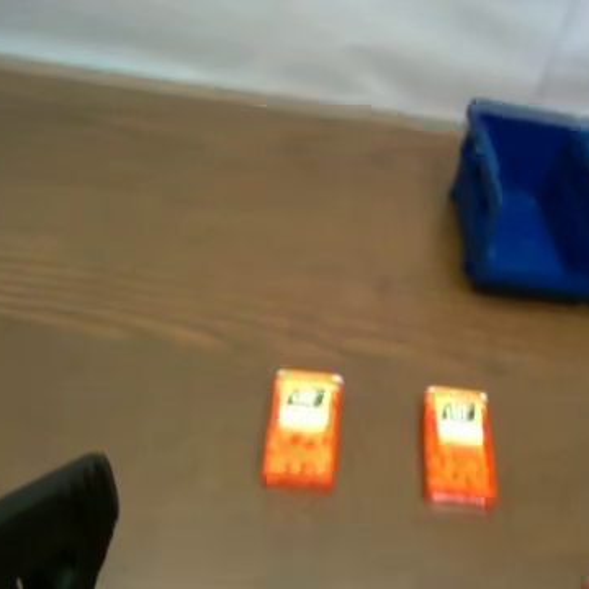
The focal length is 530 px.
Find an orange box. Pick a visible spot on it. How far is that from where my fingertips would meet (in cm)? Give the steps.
Where the fingertips would meet: at (361, 492), depth ≈ 9.6 cm
Orange box: at (308, 391), depth ≈ 30.4 cm
Forward = object depth - fingertip depth = 30.4 - 9.6 = 20.8 cm
Right of the fingertips ≈ -3.0 cm
Down from the fingertips ≈ 1.9 cm
Straight-line distance = √(forward² + right² + down²) = √(20.8² + (-3.0)² + 1.9²) = 21.1 cm
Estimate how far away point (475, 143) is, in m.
0.41
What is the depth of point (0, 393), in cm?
28.8
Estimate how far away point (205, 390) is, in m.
0.31
